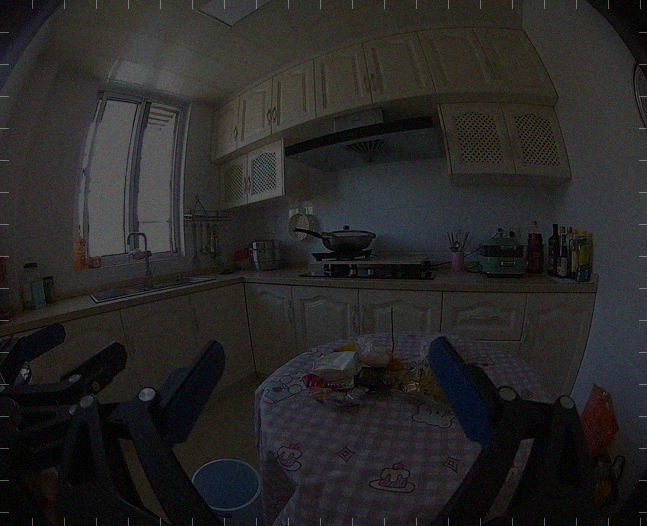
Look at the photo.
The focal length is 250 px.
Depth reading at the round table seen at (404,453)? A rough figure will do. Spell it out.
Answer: Twenty-five centimetres.
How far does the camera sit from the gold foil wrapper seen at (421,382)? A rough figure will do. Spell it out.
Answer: Thirty-six centimetres.
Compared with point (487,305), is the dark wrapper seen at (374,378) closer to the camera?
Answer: Yes.
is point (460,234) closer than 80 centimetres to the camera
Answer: No.
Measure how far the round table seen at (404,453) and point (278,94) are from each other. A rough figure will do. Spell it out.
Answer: One hundred ninety-seven centimetres.
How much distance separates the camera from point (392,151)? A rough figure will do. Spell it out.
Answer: One hundred thirty-five centimetres.
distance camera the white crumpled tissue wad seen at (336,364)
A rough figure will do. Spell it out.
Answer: Forty-six centimetres.
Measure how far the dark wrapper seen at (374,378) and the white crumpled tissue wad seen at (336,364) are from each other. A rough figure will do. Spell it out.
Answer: Eight centimetres.
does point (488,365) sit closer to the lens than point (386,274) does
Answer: Yes.
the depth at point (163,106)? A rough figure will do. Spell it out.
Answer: One hundred forty-five centimetres.
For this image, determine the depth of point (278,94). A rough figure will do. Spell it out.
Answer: One hundred forty-four centimetres.
